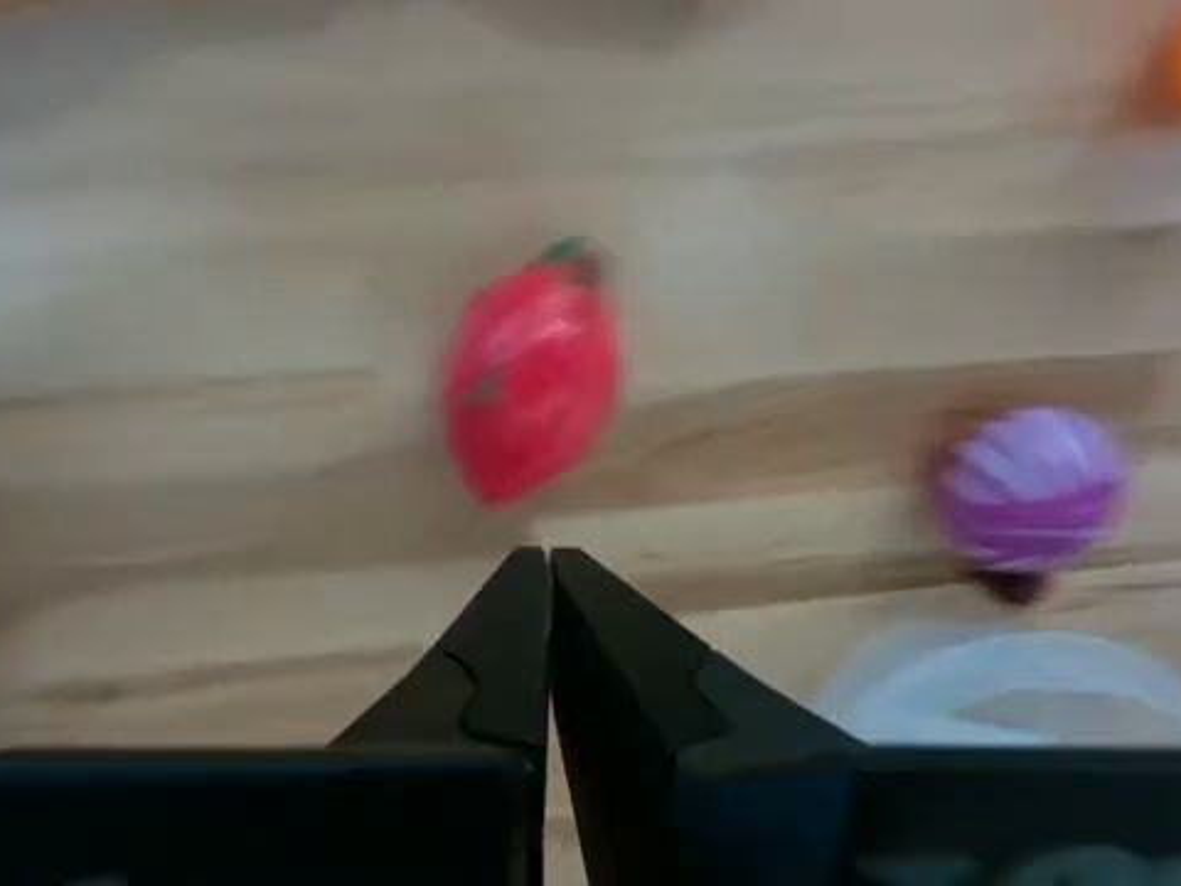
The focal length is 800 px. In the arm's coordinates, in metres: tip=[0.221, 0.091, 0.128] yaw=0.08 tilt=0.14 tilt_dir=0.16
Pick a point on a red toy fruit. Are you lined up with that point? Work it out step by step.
Red toy fruit: at (535, 353)
Going straight down, the gripper lands at: (473, 391)
Error right in the picture ≈ 0.016 m
Error up in the picture ≈ 0.010 m
Picture right, in the arm's axes = (cos(yaw), sin(yaw)) = (cos(0.08), sin(0.08)) = (0.997, 0.080)
Picture up, in the arm's axes = (-sin(yaw), cos(yaw)) = (-0.080, 0.997)
Move = error right · picture right + error up · picture up = 0.016 · (0.997, 0.080) + 0.010 · (-0.080, 0.997) = (0.015, 0.011) m
Goal = tip + move = (0.221, 0.091) + (0.015, 0.011) = (0.236, 0.102) m
Distance to move = √(0.015² + 0.011²) = 0.019 m
Lined up (within 0.02 m)? 0.019 < 0.02, so yes
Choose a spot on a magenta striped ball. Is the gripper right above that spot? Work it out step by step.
Magenta striped ball: at (1032, 483)
Going straight down, the gripper lands at: (473, 391)
Error right in the picture ≈ 0.178 m
Error up in the picture ≈ -0.039 m
Picture right, in the arm's axes = (cos(yaw), sin(yaw)) = (cos(0.08), sin(0.08)) = (0.997, 0.080)
Picture up, in the arm's axes = (-sin(yaw), cos(yaw)) = (-0.080, 0.997)
Move = error right · picture right + error up · picture up = 0.178 · (0.997, 0.080) + (-0.039) · (-0.080, 0.997) = (0.181, -0.025) m
Goal = tip + move = (0.221, 0.091) + (0.181, -0.025) = (0.402, 0.066) m
Distance to move = √(0.181² + (-0.025)²) = 0.183 m
Lined up (within 0.02 m)? 0.183 ≥ 0.02, so no
